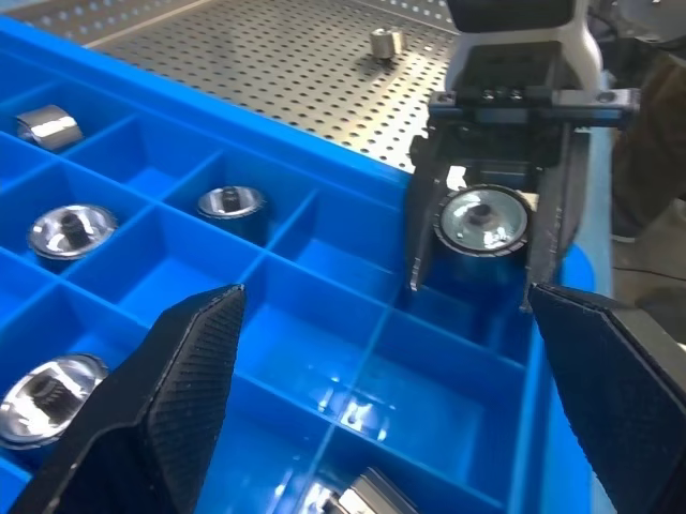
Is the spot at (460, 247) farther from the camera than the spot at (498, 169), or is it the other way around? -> The spot at (498, 169).
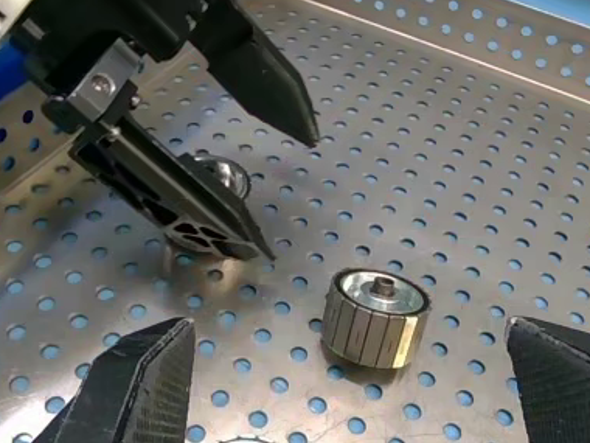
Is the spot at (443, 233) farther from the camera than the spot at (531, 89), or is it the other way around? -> The spot at (531, 89).
